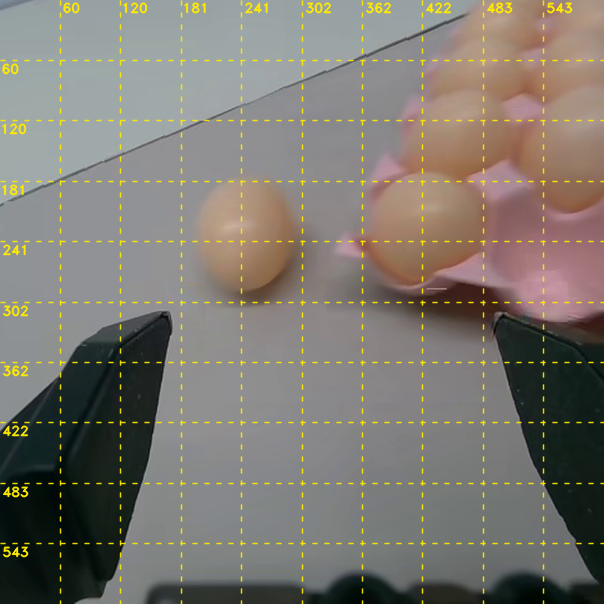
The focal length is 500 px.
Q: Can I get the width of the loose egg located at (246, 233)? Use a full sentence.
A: The width of the loose egg located at (246, 233) is 0.037 m.
